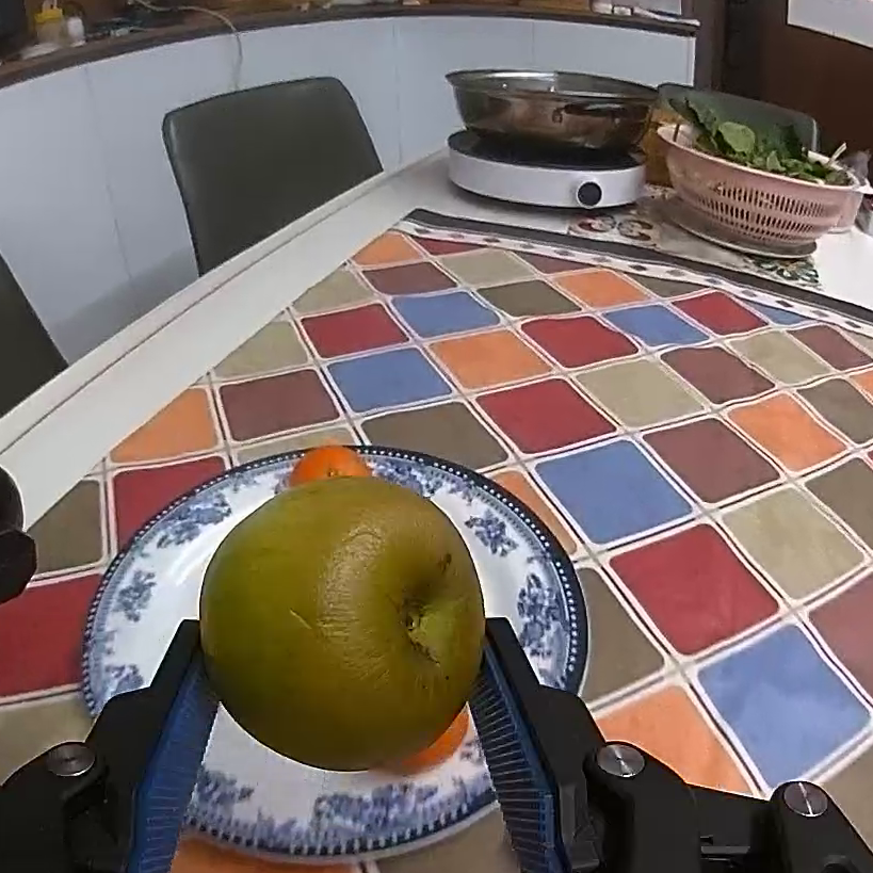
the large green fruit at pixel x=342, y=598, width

Around 4.6 cm.

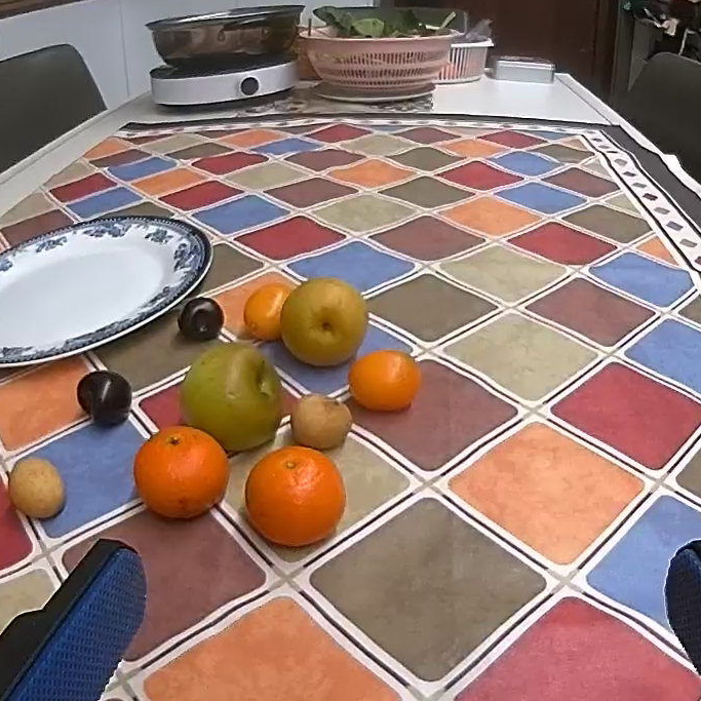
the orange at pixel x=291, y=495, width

Around 4.0 cm.

